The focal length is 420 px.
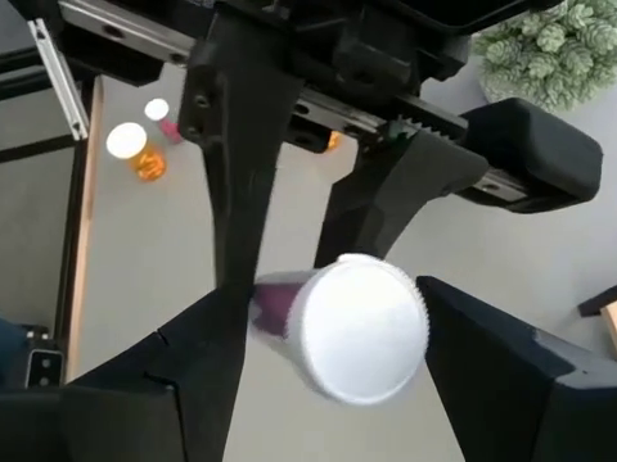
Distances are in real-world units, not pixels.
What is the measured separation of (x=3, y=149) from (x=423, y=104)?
206.1cm

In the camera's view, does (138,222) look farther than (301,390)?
Yes

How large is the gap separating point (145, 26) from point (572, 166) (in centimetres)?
14.4

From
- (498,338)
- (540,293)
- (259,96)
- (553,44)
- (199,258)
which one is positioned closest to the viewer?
(498,338)

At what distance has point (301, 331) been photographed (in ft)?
0.238

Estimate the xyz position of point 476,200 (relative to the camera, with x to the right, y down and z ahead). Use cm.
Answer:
(7.5, -1.4, 18.9)

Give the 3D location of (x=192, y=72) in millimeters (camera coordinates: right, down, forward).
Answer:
(-32, -44, 115)

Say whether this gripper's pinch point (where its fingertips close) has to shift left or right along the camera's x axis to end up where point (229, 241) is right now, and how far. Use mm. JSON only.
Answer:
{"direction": "left", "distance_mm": 30}

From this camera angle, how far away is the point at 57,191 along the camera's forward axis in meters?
1.559

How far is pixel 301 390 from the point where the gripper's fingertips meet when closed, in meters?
0.320

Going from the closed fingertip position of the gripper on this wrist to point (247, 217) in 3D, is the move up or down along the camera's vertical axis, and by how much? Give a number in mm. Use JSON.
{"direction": "up", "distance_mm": 22}

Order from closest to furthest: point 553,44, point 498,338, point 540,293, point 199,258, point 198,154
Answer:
point 498,338, point 553,44, point 540,293, point 199,258, point 198,154

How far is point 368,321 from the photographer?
7.7 cm

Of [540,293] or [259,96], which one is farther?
[540,293]

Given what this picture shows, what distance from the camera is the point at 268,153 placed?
0.390 feet

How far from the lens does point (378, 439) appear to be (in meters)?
0.373

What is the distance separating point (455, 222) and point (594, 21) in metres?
0.207

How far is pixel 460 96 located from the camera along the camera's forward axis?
490 millimetres

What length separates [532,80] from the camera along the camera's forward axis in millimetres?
390

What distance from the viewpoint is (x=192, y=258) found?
0.471 meters

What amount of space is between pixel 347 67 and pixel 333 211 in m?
0.053

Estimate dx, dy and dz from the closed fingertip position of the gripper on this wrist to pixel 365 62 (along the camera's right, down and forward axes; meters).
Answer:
(0.009, -0.067, 0.012)

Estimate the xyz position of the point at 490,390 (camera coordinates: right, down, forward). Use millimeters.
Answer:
(32, 28, 74)

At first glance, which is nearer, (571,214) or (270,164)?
(270,164)

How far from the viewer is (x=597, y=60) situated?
0.373 metres

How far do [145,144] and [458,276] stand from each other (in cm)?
36.8

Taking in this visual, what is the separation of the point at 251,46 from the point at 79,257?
1.530ft
